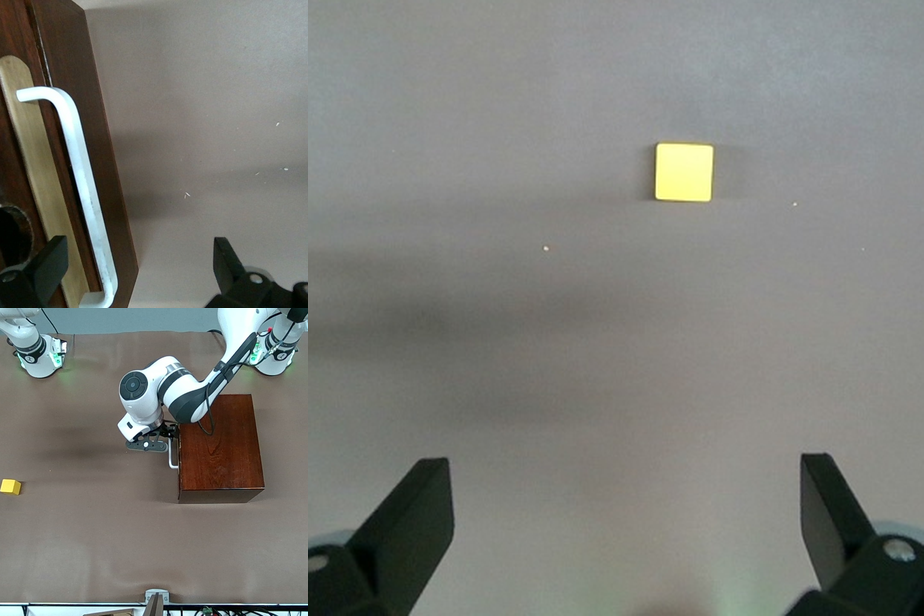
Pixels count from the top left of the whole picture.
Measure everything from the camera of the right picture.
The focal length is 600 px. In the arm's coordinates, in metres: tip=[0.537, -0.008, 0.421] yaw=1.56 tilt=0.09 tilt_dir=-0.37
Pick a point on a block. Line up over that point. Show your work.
Block: pixel (685, 173)
Going straight down, the gripper lands at: (664, 224)
Offset right in the picture ≈ 0.020 m
Offset up in the picture ≈ 0.052 m
Picture right, in the arm's axes = (cos(yaw), sin(yaw)) = (cos(1.56), sin(1.56)) = (0.011, 1.000)
Picture up, in the arm's axes = (-sin(yaw), cos(yaw)) = (-1.000, 0.011)
Move = offset right · picture right + offset up · picture up = 0.020 · (0.011, 1.000) + 0.052 · (-1.000, 0.011) = (-0.052, 0.021) m
New position = tip + move = (0.537, -0.008) + (-0.052, 0.021) = (0.485, 0.013) m
Length of the move = √((-0.052)² + 0.021²) = 0.056 m
Lined up already (within 0.02 m)? 0.056 ≥ 0.02, so no
